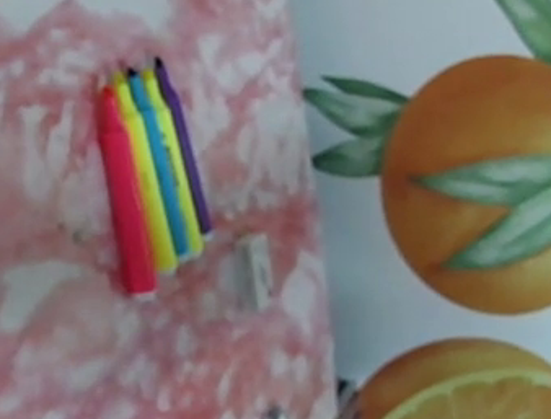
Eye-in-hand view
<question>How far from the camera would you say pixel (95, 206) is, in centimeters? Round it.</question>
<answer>That's 37 centimeters.</answer>
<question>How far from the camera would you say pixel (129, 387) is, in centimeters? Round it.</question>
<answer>That's 39 centimeters.</answer>
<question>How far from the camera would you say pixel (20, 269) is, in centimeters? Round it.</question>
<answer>That's 31 centimeters.</answer>
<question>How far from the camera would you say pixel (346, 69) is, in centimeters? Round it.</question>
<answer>That's 71 centimeters.</answer>
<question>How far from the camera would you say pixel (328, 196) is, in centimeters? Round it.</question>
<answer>That's 75 centimeters.</answer>
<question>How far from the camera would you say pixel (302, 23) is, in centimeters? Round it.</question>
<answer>That's 71 centimeters.</answer>
